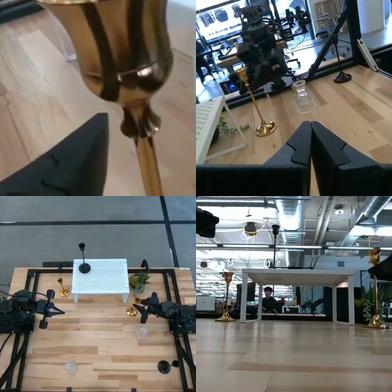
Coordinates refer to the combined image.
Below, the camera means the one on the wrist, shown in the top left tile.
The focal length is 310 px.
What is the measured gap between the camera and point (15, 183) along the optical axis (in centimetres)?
6.4

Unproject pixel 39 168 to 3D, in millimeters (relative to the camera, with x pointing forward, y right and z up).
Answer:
(70, -12, -15)

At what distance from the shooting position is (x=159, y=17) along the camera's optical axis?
0.220 ft

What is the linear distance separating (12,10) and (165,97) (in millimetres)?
451

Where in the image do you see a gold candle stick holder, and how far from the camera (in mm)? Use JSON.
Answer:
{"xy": [112, 34], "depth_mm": 66}

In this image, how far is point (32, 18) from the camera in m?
0.65

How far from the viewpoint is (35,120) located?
0.36 m

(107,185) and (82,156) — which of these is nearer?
(82,156)

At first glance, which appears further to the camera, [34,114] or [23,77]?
[23,77]

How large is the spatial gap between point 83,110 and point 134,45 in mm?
290

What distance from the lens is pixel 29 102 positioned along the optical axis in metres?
0.39

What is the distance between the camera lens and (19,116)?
374 millimetres

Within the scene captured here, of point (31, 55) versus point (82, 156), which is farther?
point (31, 55)

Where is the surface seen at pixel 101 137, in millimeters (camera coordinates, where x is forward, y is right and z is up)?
(89, 1, -11)

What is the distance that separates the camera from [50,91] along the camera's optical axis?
0.40 meters

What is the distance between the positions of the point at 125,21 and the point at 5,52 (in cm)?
50.1

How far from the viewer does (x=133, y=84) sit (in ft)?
0.24
